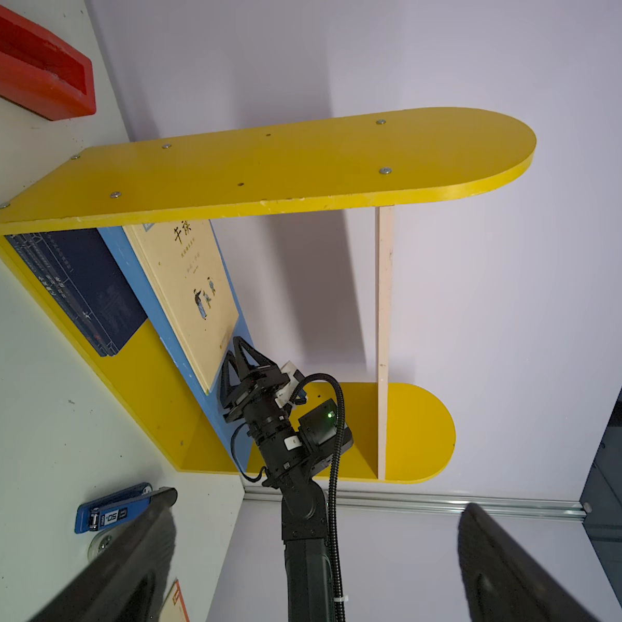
Counting only the direction the gripper points, the blue-edged cream book at pixel (169,257) is ahead of the jaw tips by 34.7 centimetres.
Relative to the jaws, the side-to-side position of the blue-edged cream book at pixel (169,257) is 17.6 centimetres left.
